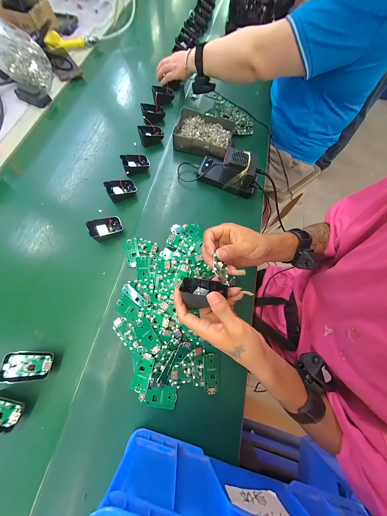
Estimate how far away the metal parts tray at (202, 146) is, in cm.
48.0
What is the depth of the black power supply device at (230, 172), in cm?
42.8
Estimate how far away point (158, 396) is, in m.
0.293
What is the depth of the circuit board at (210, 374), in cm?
31.5
